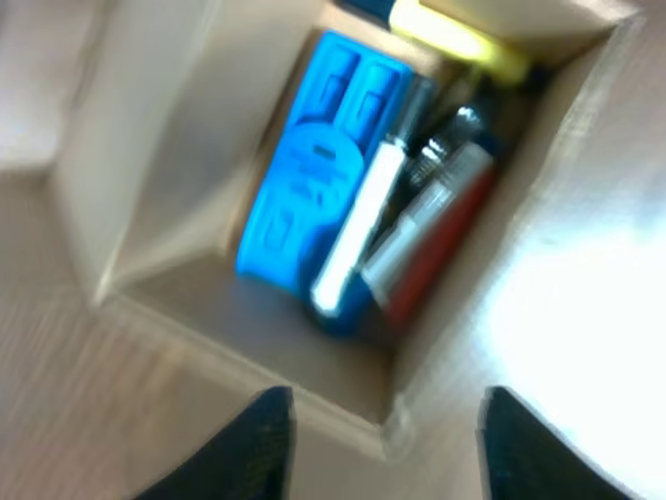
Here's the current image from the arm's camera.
Is the distance from the gripper's pointing line to the white pen seen at 360,224 more than 4 centimetres? (yes/no)

No

If the robot picked up the box seen at 146,242, which horizontal direction would it need to carry it to reach the white pen seen at 360,224?

Right

Is the red-and-silver marker seen at 429,242 on the right-hand or left-hand side of the blue block seen at 300,182 in this picture?

Right

the move from the yellow marker seen at 457,40 to the red-and-silver marker seen at 429,242 in camera left/right, up/down, forward/back? Measure in cm.

1.3 centimetres to the left; 10.3 centimetres down; 1.6 centimetres forward

On the screen, to get to the yellow marker seen at 457,40, which vertical direction does the box seen at 146,242 need to take?

Up

